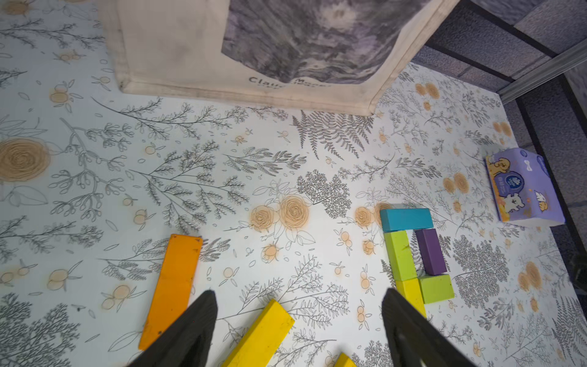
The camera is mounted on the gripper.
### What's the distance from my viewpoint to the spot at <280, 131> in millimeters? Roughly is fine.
Around 289 mm

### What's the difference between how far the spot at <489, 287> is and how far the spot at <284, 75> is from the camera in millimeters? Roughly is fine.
Around 140 mm

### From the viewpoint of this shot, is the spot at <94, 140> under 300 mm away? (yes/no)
Yes

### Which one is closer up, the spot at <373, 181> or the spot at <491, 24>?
The spot at <373, 181>

